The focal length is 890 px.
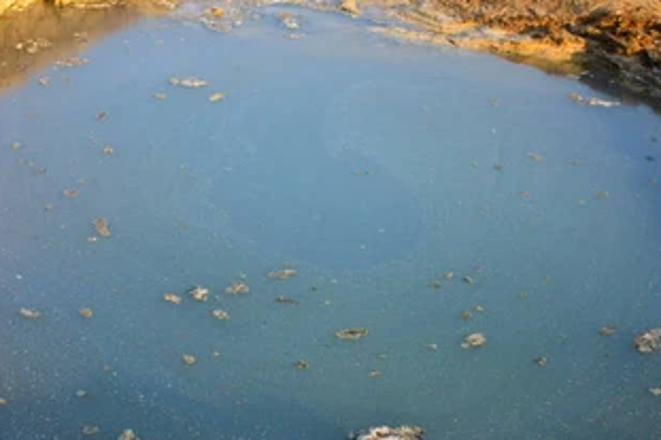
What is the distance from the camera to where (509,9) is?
12.8m

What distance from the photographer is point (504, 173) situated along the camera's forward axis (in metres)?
8.43

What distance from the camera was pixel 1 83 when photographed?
965cm

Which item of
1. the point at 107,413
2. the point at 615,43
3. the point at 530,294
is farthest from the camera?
the point at 615,43

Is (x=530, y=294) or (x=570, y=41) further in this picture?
(x=570, y=41)

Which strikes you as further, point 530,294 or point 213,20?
point 213,20

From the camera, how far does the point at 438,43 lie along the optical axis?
1175 centimetres

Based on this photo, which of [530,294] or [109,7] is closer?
[530,294]

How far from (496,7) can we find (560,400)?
8364mm

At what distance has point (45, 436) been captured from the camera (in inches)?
203

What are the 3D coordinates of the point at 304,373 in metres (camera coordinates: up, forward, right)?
(-0.99, 5.76, -0.17)

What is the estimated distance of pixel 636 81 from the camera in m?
10.9

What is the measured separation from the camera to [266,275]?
6.65 metres

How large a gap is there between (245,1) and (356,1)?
161 cm

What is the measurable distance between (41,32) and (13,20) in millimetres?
563

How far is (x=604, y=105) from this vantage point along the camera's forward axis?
10.3 metres

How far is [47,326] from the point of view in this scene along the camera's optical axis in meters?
6.04

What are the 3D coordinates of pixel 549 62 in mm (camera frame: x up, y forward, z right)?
(1989, 11447, 2768)

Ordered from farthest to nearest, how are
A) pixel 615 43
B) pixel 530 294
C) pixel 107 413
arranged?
1. pixel 615 43
2. pixel 530 294
3. pixel 107 413

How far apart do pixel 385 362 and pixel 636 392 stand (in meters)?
1.63

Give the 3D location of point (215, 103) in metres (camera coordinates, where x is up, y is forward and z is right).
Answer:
(1.23, 9.45, -1.22)

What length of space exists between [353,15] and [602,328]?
7.32 m

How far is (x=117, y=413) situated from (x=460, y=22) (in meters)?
8.72
